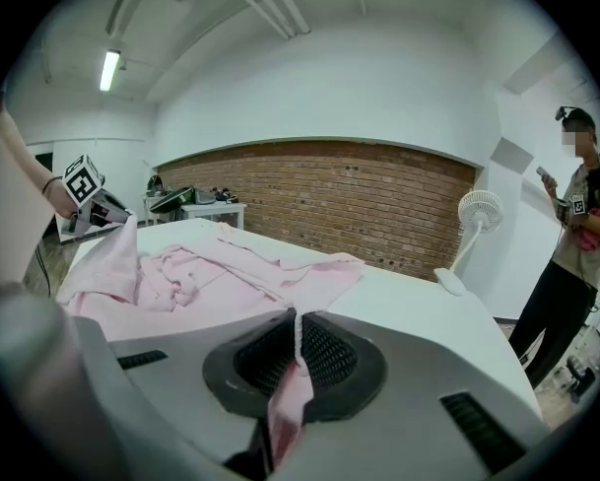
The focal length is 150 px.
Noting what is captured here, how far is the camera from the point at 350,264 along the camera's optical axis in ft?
1.07

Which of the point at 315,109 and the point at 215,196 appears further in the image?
the point at 215,196

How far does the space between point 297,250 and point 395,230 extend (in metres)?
1.09

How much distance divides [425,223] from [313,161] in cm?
111.0

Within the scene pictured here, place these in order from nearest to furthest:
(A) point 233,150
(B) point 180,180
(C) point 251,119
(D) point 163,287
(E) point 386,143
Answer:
(D) point 163,287 < (E) point 386,143 < (C) point 251,119 < (A) point 233,150 < (B) point 180,180

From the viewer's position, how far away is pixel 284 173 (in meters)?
1.41

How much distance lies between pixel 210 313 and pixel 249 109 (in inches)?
73.62

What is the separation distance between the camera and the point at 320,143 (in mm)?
1197

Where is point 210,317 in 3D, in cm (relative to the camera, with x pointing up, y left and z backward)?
(-10.2, 11.8, -16.6)

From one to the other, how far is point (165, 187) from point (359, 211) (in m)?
3.82

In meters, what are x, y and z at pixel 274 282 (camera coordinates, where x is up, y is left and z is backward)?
(-0.077, 0.047, -0.265)

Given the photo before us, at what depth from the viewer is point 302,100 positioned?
1028 millimetres

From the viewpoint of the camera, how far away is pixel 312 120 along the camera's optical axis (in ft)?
3.47

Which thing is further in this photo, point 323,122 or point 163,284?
point 323,122

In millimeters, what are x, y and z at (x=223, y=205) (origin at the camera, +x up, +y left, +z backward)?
(326, 715, -1277)

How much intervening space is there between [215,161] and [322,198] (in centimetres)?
159.3

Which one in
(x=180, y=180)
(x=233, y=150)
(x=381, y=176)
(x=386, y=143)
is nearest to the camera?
(x=386, y=143)

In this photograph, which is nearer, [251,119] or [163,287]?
[163,287]

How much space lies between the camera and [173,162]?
7.112 ft

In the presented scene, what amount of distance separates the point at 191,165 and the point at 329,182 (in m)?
2.28

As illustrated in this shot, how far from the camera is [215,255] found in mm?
330

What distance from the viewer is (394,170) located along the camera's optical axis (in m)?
1.03

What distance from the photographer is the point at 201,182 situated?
1945 mm
